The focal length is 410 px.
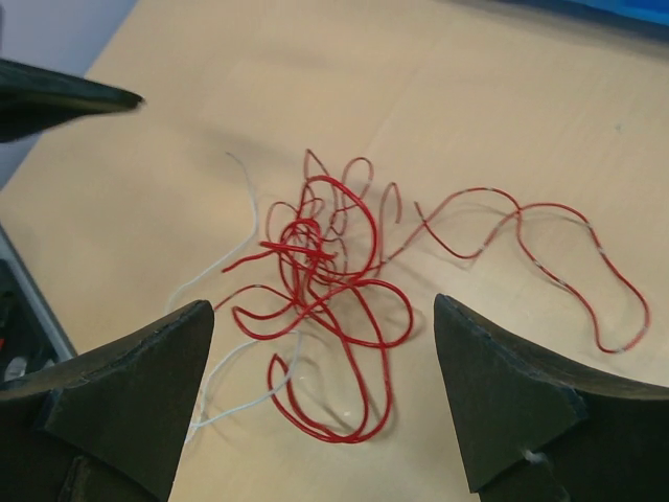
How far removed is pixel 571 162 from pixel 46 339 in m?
0.450

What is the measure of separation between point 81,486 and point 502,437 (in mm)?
83

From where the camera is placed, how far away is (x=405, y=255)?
251 mm

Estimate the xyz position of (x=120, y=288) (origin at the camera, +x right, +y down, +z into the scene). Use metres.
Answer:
(-0.194, 0.031, 0.369)

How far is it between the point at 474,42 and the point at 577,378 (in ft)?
0.894

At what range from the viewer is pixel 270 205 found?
31.8 centimetres

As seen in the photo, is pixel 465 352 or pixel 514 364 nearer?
pixel 514 364

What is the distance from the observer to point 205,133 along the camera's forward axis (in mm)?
391

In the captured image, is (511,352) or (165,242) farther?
(165,242)

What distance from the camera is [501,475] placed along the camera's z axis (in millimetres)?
89

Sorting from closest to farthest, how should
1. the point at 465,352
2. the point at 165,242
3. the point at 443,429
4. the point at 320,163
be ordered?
the point at 465,352
the point at 443,429
the point at 320,163
the point at 165,242

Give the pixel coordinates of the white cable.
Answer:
(243,407)

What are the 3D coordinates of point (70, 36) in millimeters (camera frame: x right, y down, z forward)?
(-390, -319, 598)

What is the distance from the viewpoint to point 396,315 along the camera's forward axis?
0.240m

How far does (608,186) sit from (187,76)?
411 mm

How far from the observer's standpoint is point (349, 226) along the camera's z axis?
27.7cm

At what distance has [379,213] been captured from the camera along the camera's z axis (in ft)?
0.885

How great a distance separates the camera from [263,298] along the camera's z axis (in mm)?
290
